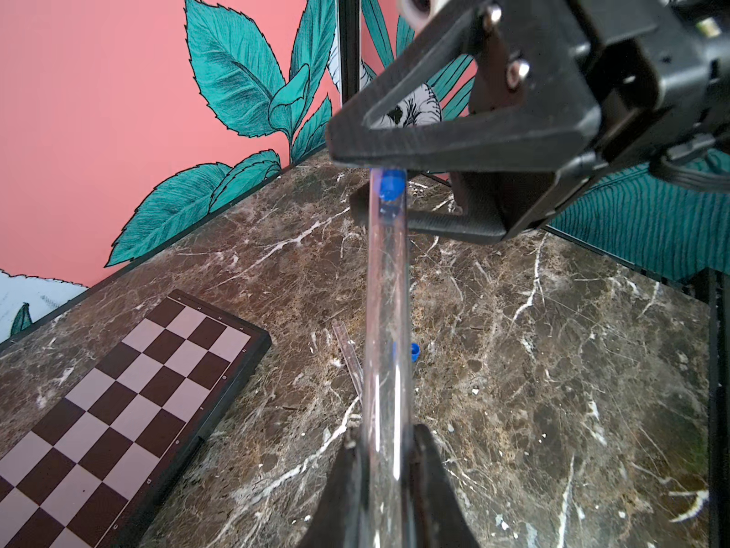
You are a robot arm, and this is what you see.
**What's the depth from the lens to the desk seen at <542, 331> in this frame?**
40.7 centimetres.

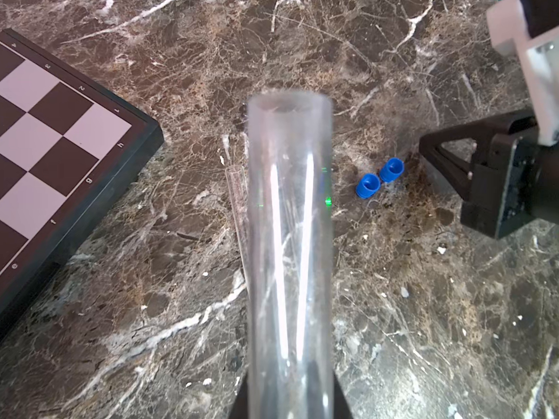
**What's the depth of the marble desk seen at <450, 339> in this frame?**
25.3 centimetres.

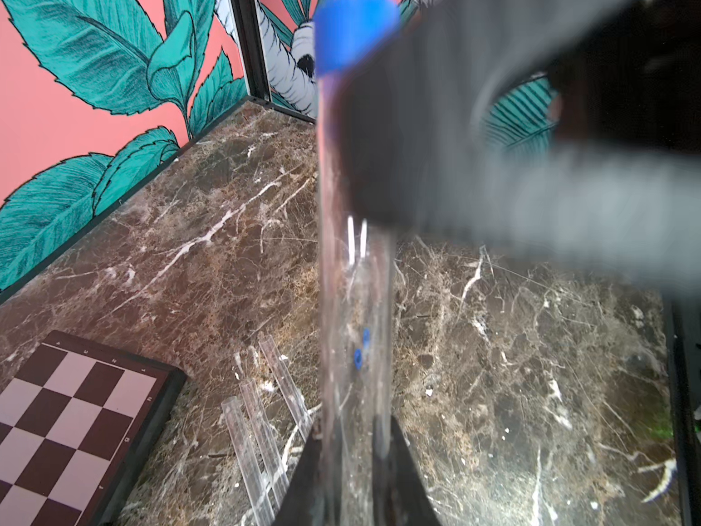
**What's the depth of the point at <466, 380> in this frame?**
33.1 centimetres.

